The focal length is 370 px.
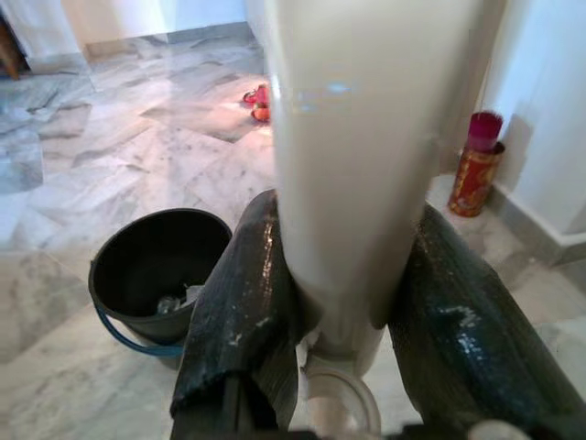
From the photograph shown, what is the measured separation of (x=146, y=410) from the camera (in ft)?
2.692

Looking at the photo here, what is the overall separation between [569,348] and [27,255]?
149.0 centimetres

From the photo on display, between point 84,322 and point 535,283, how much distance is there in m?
1.166

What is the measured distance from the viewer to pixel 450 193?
116.1cm

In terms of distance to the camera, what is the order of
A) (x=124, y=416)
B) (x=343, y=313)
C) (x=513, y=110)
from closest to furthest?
(x=343, y=313)
(x=124, y=416)
(x=513, y=110)

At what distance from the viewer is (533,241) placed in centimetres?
101.5

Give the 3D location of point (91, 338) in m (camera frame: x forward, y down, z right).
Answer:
(0.928, 0.306, -0.510)

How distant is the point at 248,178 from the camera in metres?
1.367

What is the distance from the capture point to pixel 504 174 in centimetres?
108.6

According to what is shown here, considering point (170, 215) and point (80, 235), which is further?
point (80, 235)

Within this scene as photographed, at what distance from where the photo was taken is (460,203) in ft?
3.673

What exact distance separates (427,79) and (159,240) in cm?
88.1

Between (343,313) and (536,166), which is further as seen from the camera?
(536,166)

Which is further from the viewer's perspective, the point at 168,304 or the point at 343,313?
the point at 168,304

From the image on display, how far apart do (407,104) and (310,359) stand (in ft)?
0.183

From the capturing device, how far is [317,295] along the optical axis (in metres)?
0.065

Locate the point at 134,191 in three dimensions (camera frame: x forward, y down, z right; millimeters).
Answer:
(1358, -93, -586)

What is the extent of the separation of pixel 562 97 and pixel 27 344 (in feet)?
4.662

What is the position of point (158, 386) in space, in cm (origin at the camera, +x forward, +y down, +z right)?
(84.7, 38.9, -31.0)

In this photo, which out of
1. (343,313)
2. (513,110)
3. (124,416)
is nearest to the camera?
(343,313)

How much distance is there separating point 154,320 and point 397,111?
0.711 meters

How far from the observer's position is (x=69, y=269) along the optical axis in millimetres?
1092

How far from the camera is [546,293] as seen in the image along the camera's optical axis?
3.043ft
